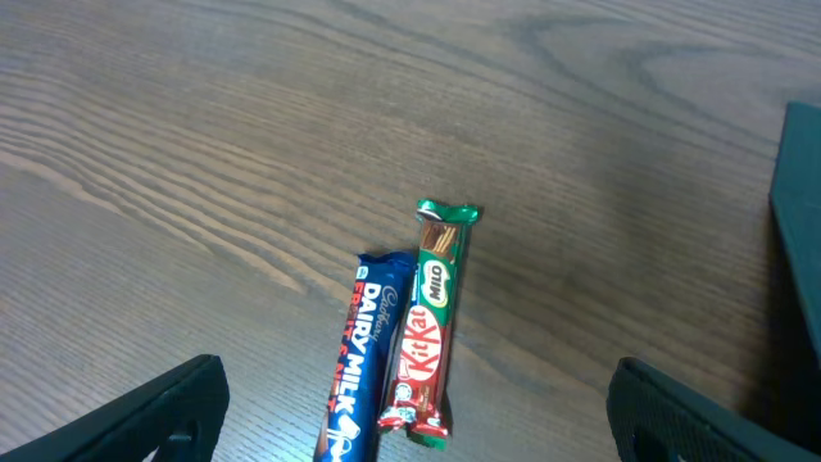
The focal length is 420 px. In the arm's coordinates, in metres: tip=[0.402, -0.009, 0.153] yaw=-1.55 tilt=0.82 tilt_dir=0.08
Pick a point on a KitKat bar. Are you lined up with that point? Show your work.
KitKat bar: at (412, 412)
Where the gripper would land, going straight down: (429, 385)
Error right in the picture ≈ -0.009 m
Error up in the picture ≈ -0.014 m
Picture right, in the arm's axes = (cos(yaw), sin(yaw)) = (cos(-1.55), sin(-1.55)) = (0.021, -1.000)
Picture up, in the arm's axes = (-sin(yaw), cos(yaw)) = (1.000, 0.021)
Move = error right × picture right + error up × picture up = -0.009 × (0.021, -1.000) + (-0.014) × (1.000, 0.021) = (-0.014, 0.009) m
New position = tip + move = (0.402, -0.009) + (-0.014, 0.009) = (0.388, 0.000) m
Length of the move = √((-0.014)² + 0.009²) = 0.017 m
Lined up (within 0.02 m)? 0.017 < 0.02, so yes
